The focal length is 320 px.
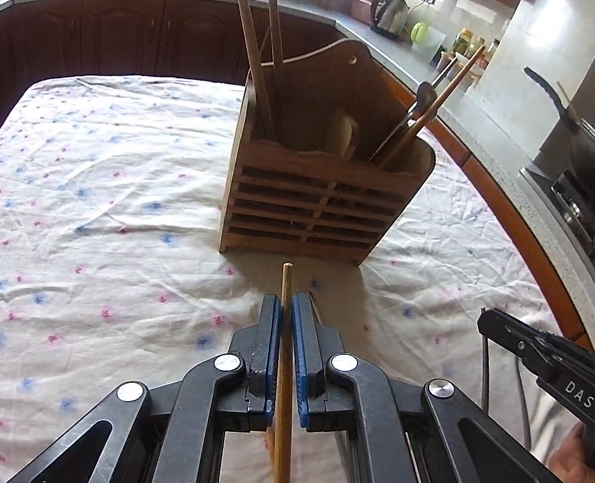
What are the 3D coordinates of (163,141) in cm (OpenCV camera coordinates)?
(-15.5, -11.5, 33.0)

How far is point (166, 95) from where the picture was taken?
15.56 inches

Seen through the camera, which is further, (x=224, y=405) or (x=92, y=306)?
(x=92, y=306)

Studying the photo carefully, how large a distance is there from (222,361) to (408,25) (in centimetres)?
176.2

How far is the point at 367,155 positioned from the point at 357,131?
0.062 meters

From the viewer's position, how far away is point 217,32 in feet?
3.348

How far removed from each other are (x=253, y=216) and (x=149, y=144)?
0.180m

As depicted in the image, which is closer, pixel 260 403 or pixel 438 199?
pixel 260 403

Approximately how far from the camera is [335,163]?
0.679 feet

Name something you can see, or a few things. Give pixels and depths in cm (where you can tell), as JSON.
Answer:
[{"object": "slatted wooden utensil holder", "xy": [324, 204], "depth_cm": 23.7}, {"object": "wooden spoon", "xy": [441, 99]}, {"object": "tablecloth", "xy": [68, 204], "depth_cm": 23.7}]

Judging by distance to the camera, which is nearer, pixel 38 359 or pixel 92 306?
pixel 38 359

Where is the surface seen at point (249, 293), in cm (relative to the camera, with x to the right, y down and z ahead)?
(-3.8, 4.2, 24.9)

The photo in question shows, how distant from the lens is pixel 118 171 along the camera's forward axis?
281 mm

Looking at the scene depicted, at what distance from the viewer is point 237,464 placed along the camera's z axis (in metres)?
0.164

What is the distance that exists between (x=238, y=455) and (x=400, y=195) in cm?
22.2

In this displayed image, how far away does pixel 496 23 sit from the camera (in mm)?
868

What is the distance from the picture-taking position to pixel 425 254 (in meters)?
0.356

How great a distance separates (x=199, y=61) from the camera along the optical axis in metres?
1.097
